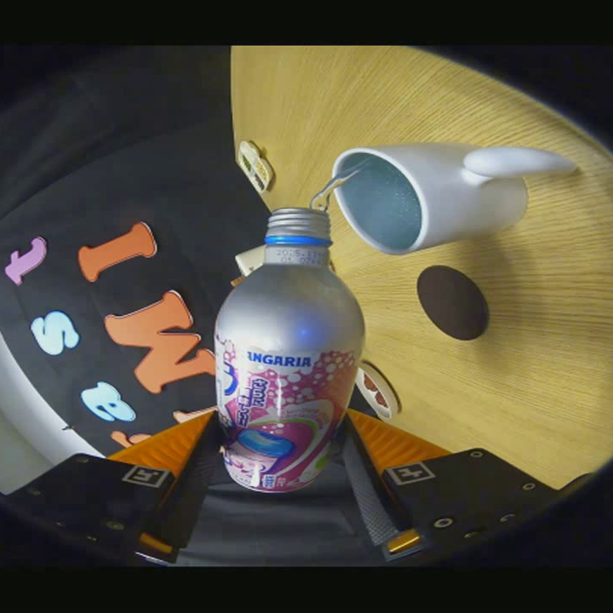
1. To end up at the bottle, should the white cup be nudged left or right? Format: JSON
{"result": "left"}
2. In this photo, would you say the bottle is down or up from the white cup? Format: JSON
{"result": "down"}
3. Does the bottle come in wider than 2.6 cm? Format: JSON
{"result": true}
